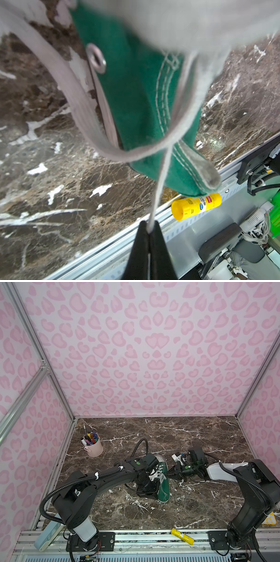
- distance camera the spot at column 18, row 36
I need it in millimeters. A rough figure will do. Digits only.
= 72
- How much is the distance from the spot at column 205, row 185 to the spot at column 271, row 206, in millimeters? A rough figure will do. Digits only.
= 778
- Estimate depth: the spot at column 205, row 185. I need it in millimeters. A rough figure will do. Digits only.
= 86
